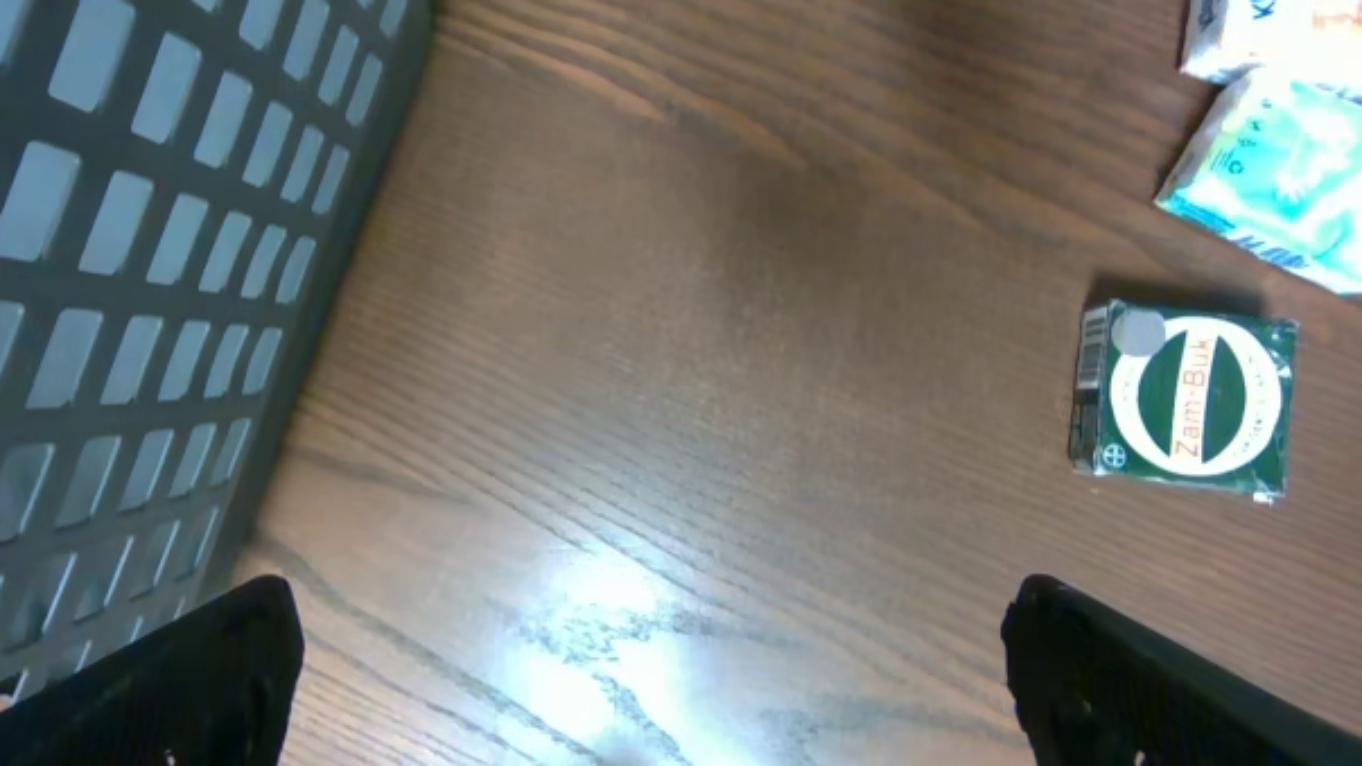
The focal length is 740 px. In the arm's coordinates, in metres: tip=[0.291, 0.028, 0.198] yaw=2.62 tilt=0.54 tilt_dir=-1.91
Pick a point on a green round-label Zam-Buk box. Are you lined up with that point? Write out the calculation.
Green round-label Zam-Buk box: at (1184, 371)
Spot straight below the gripper: (694, 483)
Gap right in the picture ≈ 0.174 m
Gap up in the picture ≈ 0.045 m
Picture right, in the arm's axes = (cos(yaw), sin(yaw)) = (cos(2.62), sin(2.62)) = (-0.867, 0.498)
Picture up, in the arm's axes = (-sin(yaw), cos(yaw)) = (-0.498, -0.867)
Move = gap right × picture right + gap up × picture up = 0.174 × (-0.867, 0.498) + 0.045 × (-0.498, -0.867) = (-0.173, 0.048) m
New position = tip + move = (0.291, 0.028) + (-0.173, 0.048) = (0.118, 0.076) m
Length of the move = √((-0.173)² + 0.048²) = 0.180 m
Lined up (within 0.02 m)? 0.180 ≥ 0.02, so no
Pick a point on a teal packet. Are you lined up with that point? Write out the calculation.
Teal packet: at (1263, 181)
Spot straight below the gripper: (694, 483)
Gap right in the picture ≈ 0.200 m
Gap up in the picture ≈ 0.110 m
Picture right, in the arm's axes = (cos(yaw), sin(yaw)) = (cos(2.62), sin(2.62)) = (-0.867, 0.498)
Picture up, in the arm's axes = (-sin(yaw), cos(yaw)) = (-0.498, -0.867)
Move = gap right × picture right + gap up × picture up = 0.200 × (-0.867, 0.498) + 0.110 × (-0.498, -0.867) = (-0.228, 0.004) m
New position = tip + move = (0.291, 0.028) + (-0.228, 0.004) = (0.063, 0.032) m
Length of the move = √((-0.228)² + 0.004²) = 0.228 m
Lined up (within 0.02 m)? 0.228 ≥ 0.02, so no
